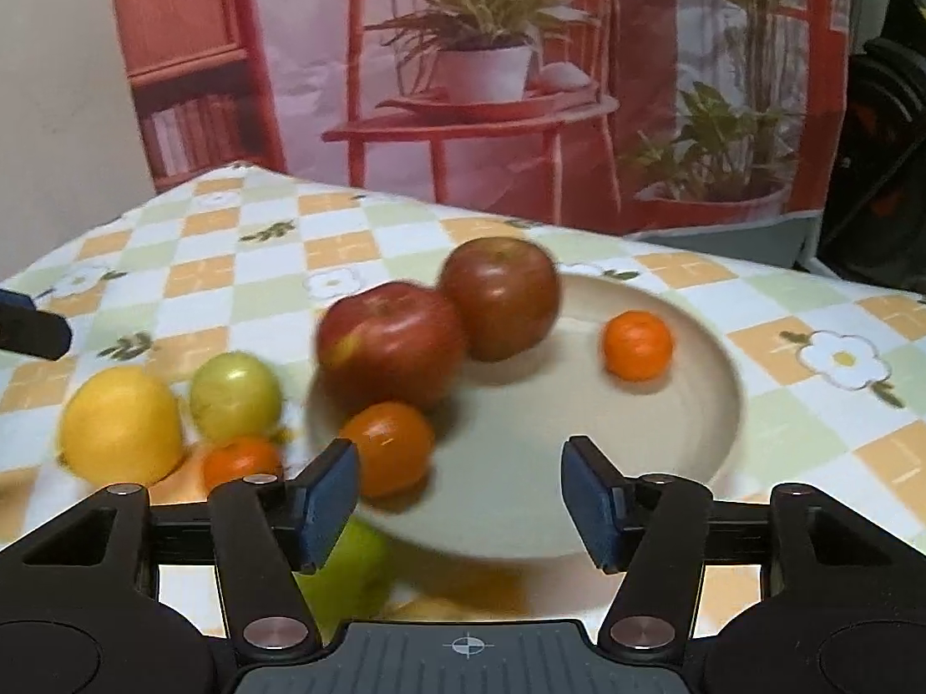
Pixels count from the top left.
### From this camera angle, which side of the larger orange seen at (387, 448) should you search to find the small tangerine seen at (638, 345): right or left?
[A] left
[B] right
[B] right

### To bring the camera into contact with one of the small tangerine seen at (638, 345) or the green fruit seen at (348, 569), which needs less travel?
[A] the green fruit
[B] the small tangerine
[A] the green fruit

### Which sits closer to the frame's left border: the small tangerine seen at (638, 345) or the green fruit seen at (348, 569)?
[A] the small tangerine
[B] the green fruit
[B] the green fruit

